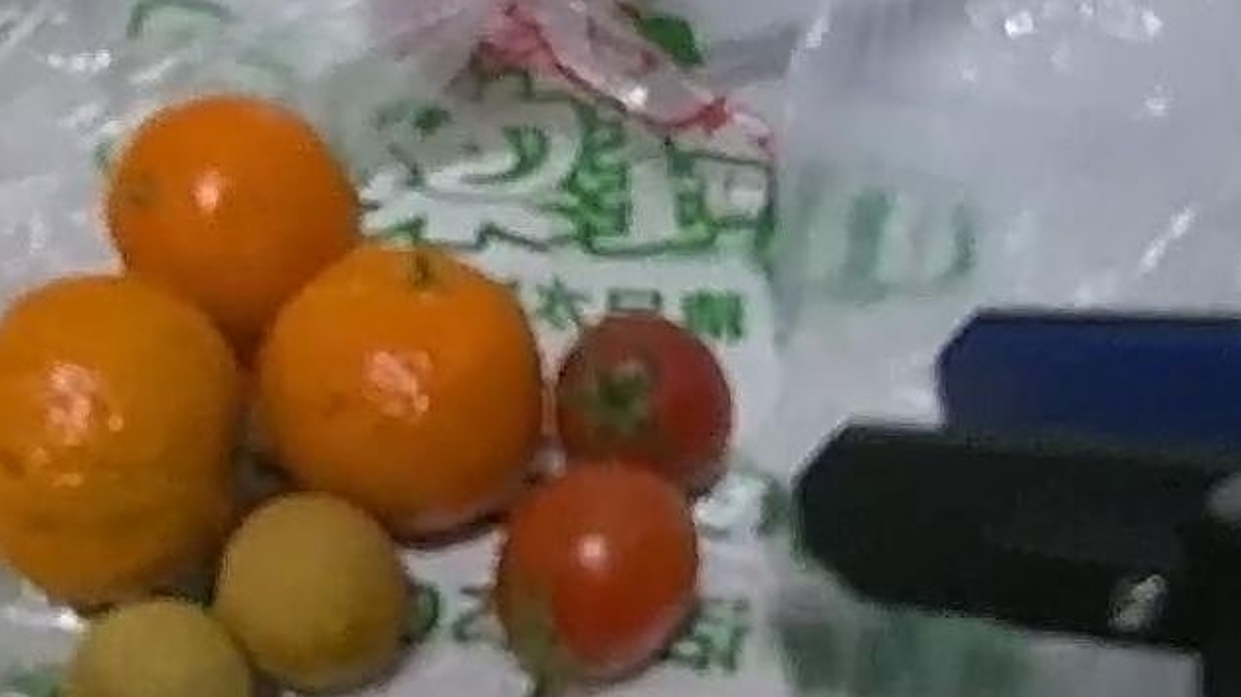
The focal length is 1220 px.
> Direction check: does moving the red tomato at 596,573 to the small yellow fruit at 311,581 mean going left or right in the image?
left
> Does the small yellow fruit at 311,581 have a width smaller than 0.5 in? Write 1 for yes and 0 for no.
0
> Hey, can you tell me if the red tomato at 596,573 is wider than 0.6 in? Write 1 for yes and 0 for no.
1
